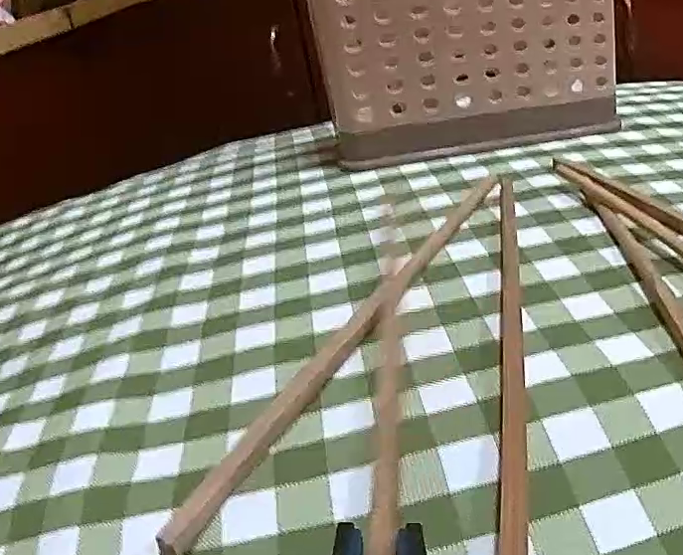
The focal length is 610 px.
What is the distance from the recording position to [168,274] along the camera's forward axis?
0.940 feet

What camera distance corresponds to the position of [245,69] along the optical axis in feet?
2.646

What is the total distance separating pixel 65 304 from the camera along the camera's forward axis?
0.946 feet

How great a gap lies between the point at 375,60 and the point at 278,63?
1.630 ft

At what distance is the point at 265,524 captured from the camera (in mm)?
142

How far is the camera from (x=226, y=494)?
151 millimetres

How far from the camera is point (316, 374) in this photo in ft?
0.612

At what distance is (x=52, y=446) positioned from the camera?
0.614 feet

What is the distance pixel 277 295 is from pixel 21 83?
2.344 feet

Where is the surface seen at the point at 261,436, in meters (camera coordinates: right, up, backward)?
(-0.022, -0.043, -0.165)

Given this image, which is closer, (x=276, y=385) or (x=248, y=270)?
(x=276, y=385)

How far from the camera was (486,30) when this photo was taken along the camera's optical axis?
0.328 m

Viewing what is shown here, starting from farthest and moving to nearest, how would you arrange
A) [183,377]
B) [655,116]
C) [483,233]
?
1. [655,116]
2. [483,233]
3. [183,377]

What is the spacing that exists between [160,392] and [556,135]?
0.918ft

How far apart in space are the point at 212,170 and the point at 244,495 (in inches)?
12.45

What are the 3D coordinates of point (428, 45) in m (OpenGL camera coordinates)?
(0.047, 0.133, -0.328)
